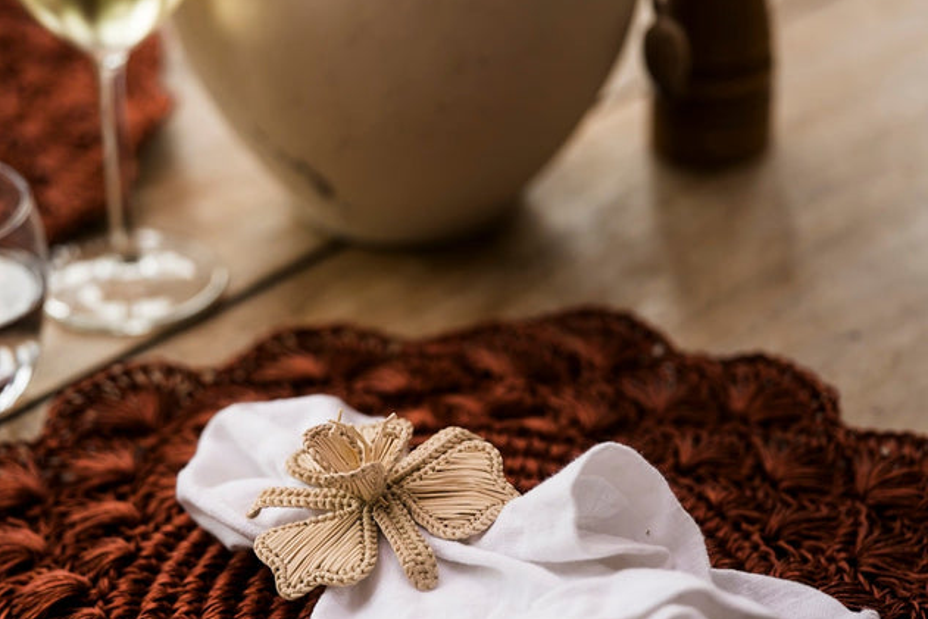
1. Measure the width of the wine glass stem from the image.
0.3 inches
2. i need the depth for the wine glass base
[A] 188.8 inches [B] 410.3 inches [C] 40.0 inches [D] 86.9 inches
C
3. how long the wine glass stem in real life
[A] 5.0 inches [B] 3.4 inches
B
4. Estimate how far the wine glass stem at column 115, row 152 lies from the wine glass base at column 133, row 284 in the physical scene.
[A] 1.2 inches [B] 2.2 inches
B
